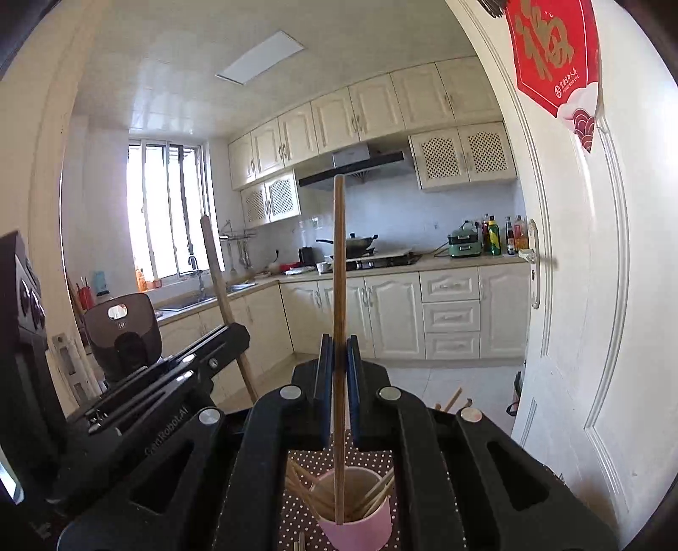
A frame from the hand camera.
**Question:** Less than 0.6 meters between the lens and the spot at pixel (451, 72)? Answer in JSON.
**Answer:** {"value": false}

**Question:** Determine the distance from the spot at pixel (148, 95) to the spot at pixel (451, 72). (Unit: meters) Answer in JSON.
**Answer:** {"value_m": 2.182}

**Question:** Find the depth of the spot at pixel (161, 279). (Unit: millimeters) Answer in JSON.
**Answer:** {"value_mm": 1847}

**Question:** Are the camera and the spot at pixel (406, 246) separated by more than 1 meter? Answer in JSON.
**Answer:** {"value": true}

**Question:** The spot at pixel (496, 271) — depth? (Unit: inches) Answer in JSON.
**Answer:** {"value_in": 56.1}

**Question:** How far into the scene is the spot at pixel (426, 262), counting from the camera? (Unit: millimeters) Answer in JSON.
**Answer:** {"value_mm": 1753}

